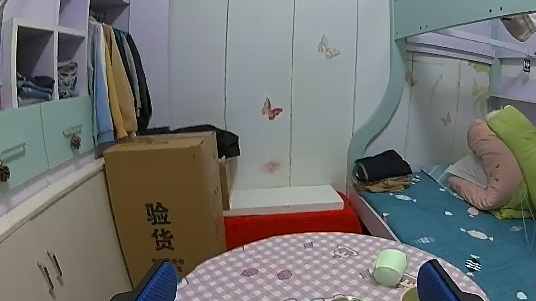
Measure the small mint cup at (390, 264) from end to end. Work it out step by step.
Actual size ≈ 7.0 cm
Edge pixels: (382, 285), (397, 248)
Size in pixels = sqrt((397 - 382)^2 + (285 - 248)^2) = 40 px
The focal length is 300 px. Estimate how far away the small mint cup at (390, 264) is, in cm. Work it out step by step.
Depth = focal length * actual size / size in pixels = 300 * 7.0 / 40 = 52.5 cm
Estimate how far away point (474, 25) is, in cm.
178.7
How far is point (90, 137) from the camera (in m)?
1.109
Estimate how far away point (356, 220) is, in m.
1.695
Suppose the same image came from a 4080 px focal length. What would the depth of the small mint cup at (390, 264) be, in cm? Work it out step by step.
Depth = focal length * actual size / size in pixels = 4080 * 7.0 / 40 = 714.0 cm
